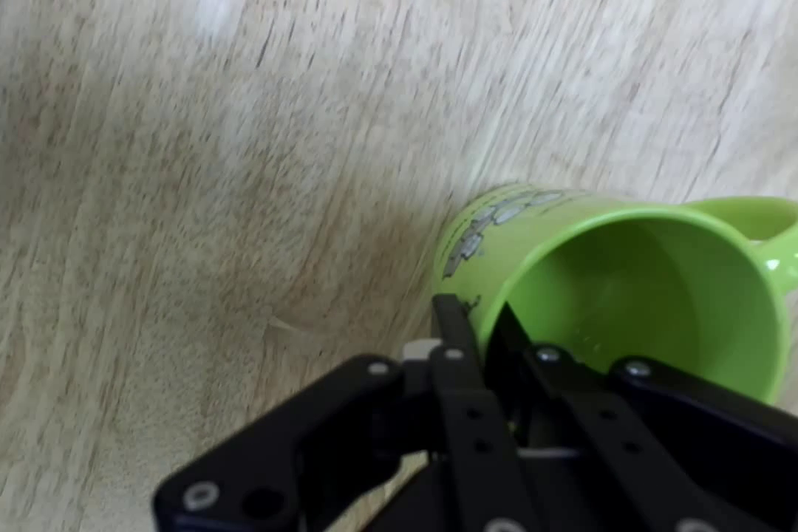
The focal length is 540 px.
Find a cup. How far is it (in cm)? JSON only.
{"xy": [639, 296], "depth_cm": 20.9}
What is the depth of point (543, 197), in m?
0.184
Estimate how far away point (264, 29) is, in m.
0.211
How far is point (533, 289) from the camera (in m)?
0.235
